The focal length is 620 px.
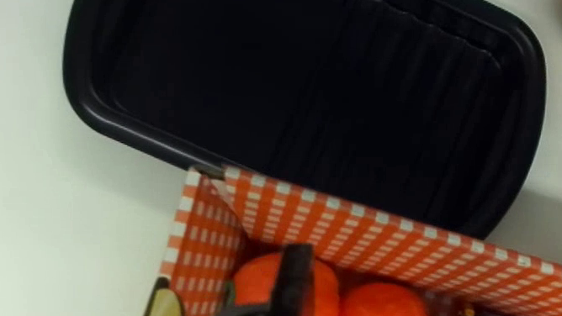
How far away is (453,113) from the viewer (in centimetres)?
35.1

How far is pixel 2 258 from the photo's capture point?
34.8 cm

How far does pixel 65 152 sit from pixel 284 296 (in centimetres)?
25.8

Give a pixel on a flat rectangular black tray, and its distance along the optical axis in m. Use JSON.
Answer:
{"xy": [237, 49], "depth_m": 0.357}

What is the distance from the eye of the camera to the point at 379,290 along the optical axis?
1.016ft

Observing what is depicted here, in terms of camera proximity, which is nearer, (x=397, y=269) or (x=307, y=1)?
(x=397, y=269)

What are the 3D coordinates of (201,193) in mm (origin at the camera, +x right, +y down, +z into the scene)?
(-32, 15, 261)

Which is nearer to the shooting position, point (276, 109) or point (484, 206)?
point (484, 206)

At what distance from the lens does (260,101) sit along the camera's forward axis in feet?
1.158

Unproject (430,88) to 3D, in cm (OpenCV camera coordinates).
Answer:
(8.7, -4.1, 35.4)

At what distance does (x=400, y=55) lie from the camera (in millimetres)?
356

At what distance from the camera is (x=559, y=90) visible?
0.360 meters

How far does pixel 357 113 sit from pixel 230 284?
0.121 metres

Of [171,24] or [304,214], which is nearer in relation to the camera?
[304,214]

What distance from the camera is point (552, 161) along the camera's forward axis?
35.4cm

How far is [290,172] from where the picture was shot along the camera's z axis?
347 mm

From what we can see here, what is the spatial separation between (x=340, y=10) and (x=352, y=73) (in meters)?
0.038

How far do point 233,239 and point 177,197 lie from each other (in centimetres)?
6.0
